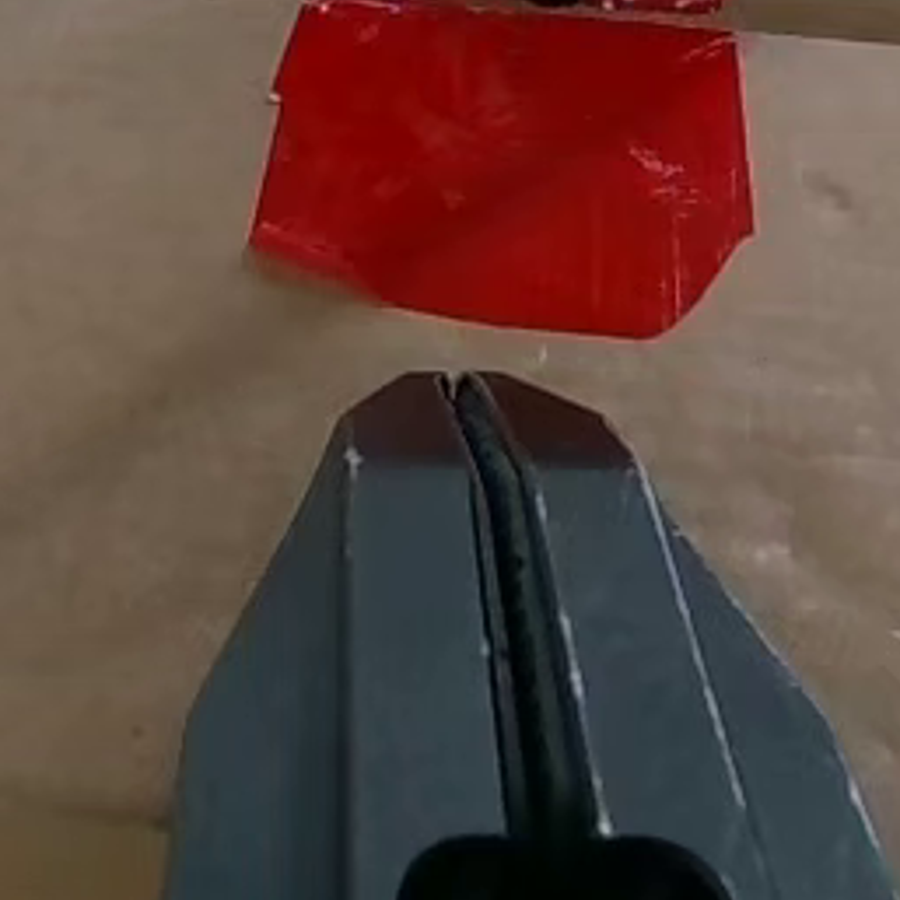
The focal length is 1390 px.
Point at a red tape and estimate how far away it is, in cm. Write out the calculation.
Location: (509, 166)
Opposite edges: (276, 135), (752, 193)
Size in the image = sqrt((752 - 276)^2 + (193 - 135)^2) = 480 px
Real size ≈ 4.3 cm
Distance from the camera = focal length * real size / size in the image = 1390 * 4.3 / 480 = 12.5 cm
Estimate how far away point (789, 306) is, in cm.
11.4
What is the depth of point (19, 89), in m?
0.136
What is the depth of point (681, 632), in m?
0.067
